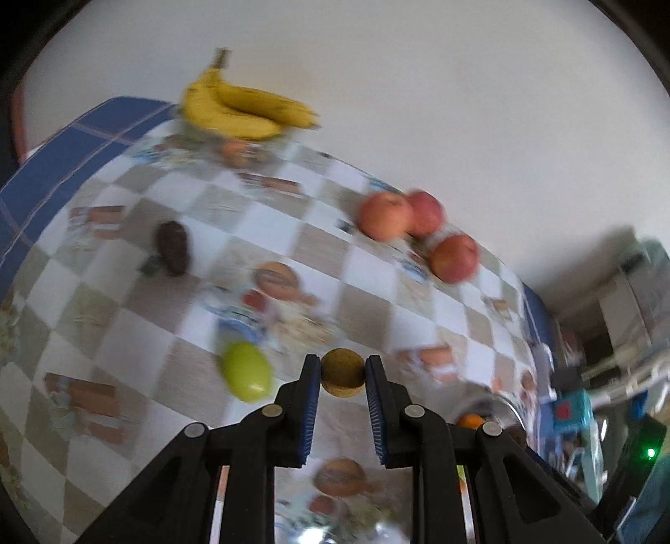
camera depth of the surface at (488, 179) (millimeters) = 380
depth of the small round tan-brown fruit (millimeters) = 123
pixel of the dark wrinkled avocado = (172, 248)
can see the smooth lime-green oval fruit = Yep
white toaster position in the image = Not in this picture
